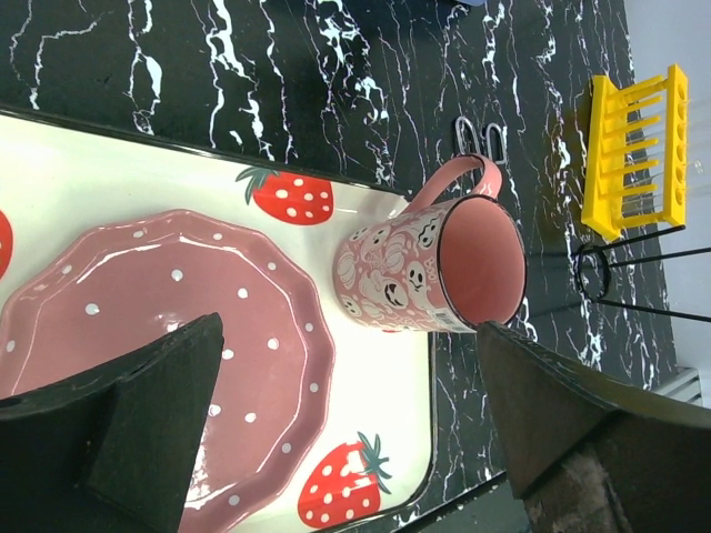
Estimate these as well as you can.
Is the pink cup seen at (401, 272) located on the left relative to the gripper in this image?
no

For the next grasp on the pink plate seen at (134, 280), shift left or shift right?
left

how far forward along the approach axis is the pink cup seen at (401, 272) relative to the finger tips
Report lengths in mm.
94 millimetres

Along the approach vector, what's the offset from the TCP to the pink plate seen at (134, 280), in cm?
8 centimetres

